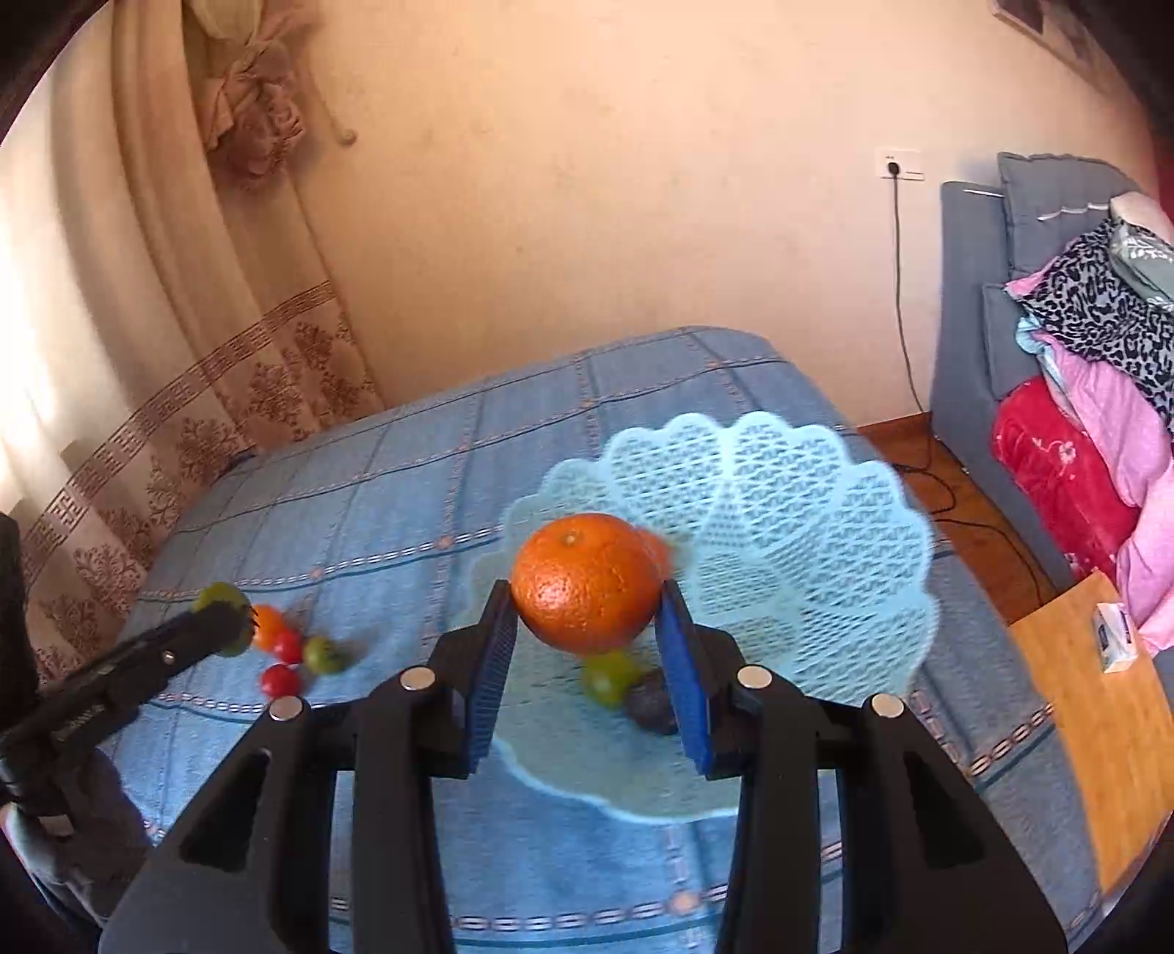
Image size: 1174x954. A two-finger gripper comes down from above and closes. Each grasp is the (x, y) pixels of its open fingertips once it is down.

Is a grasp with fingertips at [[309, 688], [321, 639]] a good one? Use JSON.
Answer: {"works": true}

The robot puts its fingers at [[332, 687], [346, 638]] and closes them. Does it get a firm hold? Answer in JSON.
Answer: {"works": true}

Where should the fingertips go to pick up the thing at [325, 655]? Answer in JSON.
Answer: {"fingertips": [[321, 689], [337, 636]]}

